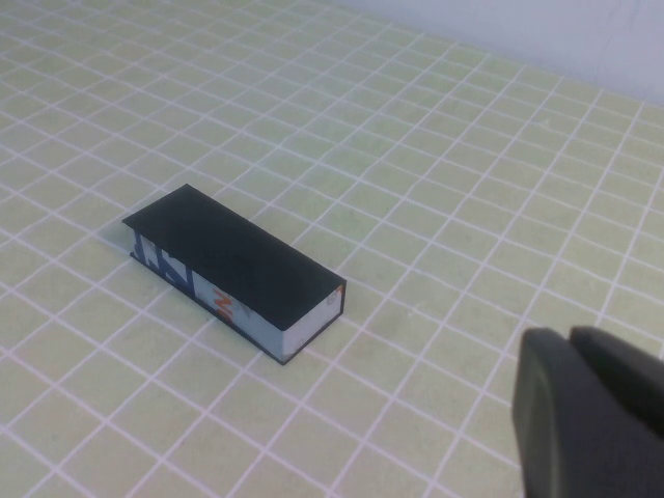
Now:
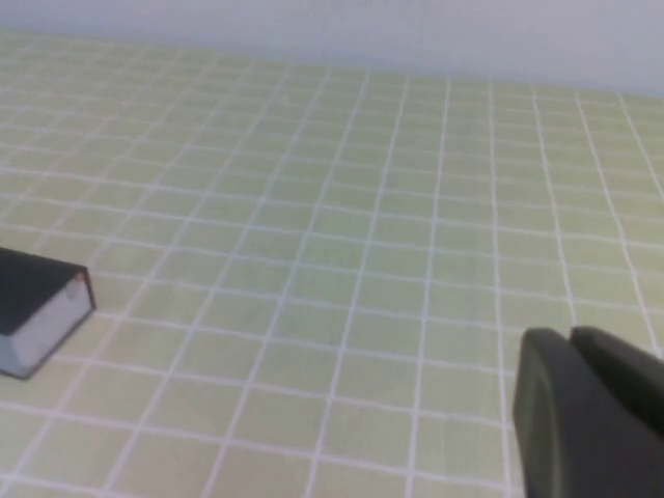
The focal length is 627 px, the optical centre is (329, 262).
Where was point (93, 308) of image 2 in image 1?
[341, 313]
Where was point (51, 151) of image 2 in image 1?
[323, 139]
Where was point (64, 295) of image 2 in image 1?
[325, 300]
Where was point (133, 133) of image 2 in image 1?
[394, 133]
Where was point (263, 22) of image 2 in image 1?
[543, 34]
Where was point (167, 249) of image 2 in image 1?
[408, 269]
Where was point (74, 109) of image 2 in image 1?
[347, 96]
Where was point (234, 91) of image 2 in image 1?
[496, 103]
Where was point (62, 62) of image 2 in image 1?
[343, 39]
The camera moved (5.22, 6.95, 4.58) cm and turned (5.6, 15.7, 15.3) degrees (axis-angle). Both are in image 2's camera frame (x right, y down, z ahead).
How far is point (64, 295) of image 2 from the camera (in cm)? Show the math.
Match in image 1: (325, 300)
Lens distortion: small
Corrected for the turn = (325, 300) rotated by (-5.6, -15.7, -15.3) degrees = (169, 388)
Shift in x = 169 - 64 = 105 px
Pixels from centre = 169 - 329 = -160 px
Depth = (focal length · move right - pixels from centre · move ahead) / shift = (627 · 5.22 - (-160) · 4.58) / 105 = (3272.94 - (-732.8)) / 105 = 4005.74 / 105 = 38.1 cm
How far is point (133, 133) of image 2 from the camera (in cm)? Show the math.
Match in image 1: (394, 133)
Lens distortion: small
Corrected for the turn = (394, 133) rotated by (-5.6, -15.7, -15.3) degrees = (195, 204)
Shift in y = 204 - 133 = 71 px
Pixels from centre = 204 - 262 = -58 px
Depth = (focal length · move down - pixels from centre · move ahead) / shift = (627 · 6.95 - (-58) · 4.58) / 71 = (4357.65 - (-265.64)) / 71 = 4623.29 / 71 = 65.1 cm
